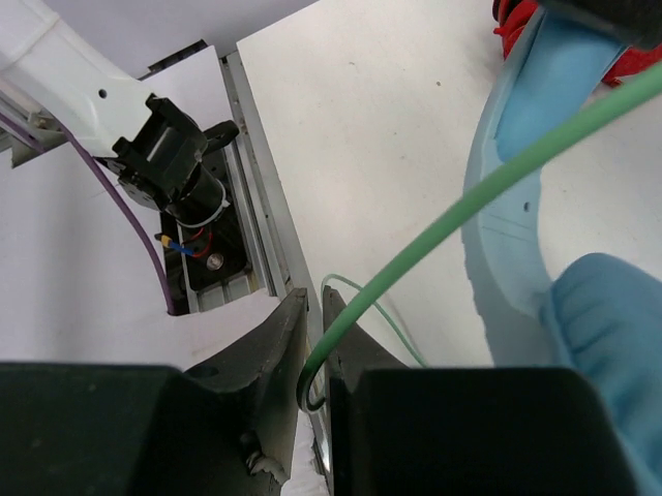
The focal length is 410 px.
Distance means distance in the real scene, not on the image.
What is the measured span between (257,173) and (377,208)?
166 millimetres

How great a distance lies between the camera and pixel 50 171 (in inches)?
23.69

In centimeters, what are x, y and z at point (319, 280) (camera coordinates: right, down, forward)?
(-1.2, 2.6, 39.4)

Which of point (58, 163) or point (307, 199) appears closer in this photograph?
point (307, 199)

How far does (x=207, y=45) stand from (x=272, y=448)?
0.68 meters

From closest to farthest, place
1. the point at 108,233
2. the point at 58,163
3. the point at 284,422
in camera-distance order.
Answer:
the point at 284,422 < the point at 108,233 < the point at 58,163

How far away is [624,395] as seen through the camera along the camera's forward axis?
95mm

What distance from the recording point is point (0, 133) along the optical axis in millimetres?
659

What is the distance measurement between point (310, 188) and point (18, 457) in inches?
16.71

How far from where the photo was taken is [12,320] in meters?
0.50

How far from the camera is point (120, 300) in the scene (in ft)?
1.51

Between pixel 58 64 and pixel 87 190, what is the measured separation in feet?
1.00

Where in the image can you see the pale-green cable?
(497, 181)

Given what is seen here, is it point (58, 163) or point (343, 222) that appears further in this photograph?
point (58, 163)

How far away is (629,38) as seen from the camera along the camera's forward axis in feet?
0.43

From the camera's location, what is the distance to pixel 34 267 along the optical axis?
0.53 metres

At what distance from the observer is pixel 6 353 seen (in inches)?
18.71

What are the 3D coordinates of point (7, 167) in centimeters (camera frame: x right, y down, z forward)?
(-51.6, -13.8, 63.8)
